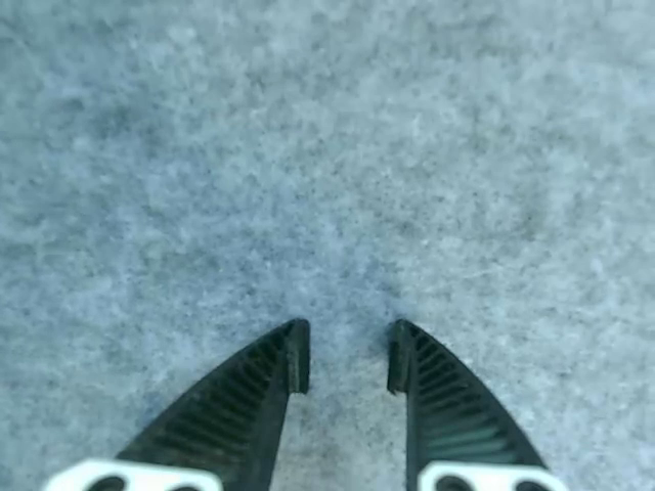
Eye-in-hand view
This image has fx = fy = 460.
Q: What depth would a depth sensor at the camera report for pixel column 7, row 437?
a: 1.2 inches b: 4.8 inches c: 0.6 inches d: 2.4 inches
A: b
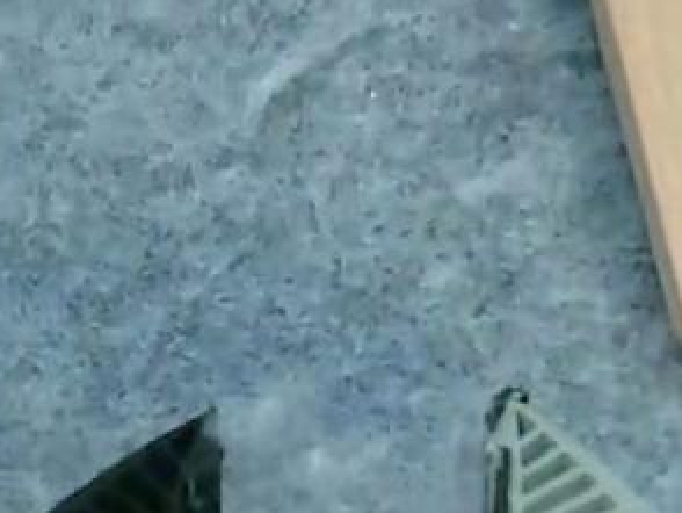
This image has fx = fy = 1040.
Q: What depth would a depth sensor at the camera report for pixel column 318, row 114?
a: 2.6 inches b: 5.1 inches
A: b
